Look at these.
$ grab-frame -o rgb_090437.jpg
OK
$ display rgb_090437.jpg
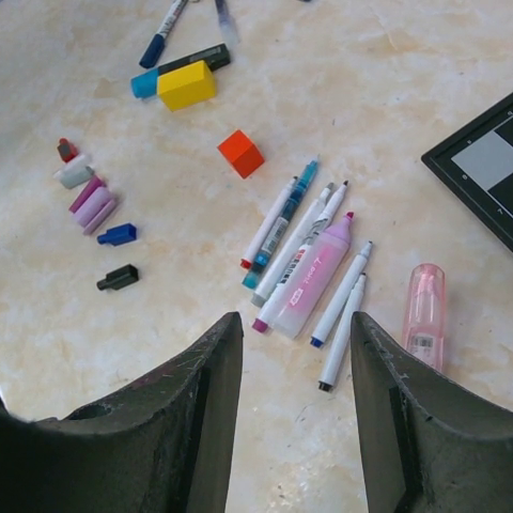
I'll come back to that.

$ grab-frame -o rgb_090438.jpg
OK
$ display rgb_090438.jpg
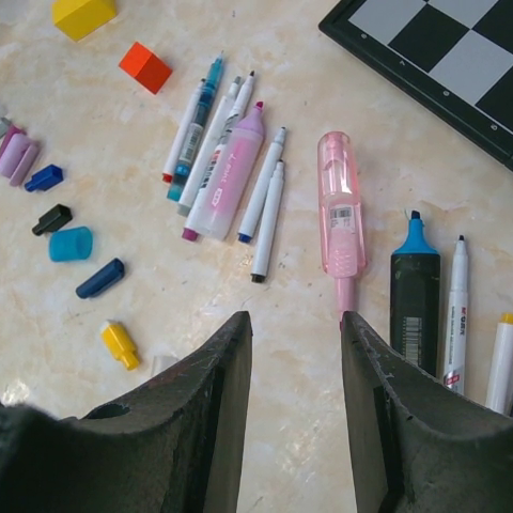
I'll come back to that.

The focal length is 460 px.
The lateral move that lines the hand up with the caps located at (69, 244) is 7 in left.
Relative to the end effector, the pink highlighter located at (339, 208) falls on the right.
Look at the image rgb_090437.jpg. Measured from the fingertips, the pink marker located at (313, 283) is 7 in away.
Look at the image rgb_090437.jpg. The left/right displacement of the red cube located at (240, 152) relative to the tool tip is 2 in left.
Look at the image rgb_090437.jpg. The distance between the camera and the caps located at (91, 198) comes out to 16 in.
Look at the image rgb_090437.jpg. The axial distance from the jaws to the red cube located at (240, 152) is 9 in.
